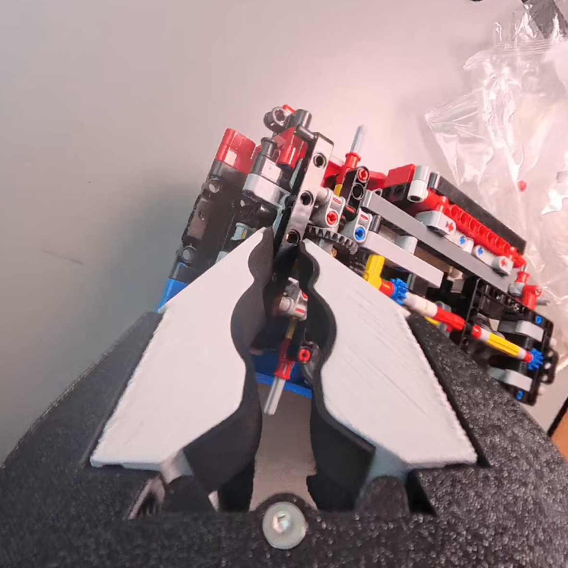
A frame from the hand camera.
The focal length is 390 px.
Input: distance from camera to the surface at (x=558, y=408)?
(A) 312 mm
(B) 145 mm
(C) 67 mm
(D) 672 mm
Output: A
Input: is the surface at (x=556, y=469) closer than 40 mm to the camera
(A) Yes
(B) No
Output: B
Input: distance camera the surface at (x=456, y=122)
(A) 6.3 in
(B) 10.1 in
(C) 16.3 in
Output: B
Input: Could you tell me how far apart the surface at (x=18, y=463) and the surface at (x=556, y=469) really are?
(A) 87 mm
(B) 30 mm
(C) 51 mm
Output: A
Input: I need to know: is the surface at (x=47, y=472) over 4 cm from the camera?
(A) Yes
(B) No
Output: A
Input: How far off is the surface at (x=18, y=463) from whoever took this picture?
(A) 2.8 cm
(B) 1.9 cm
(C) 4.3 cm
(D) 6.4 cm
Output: D
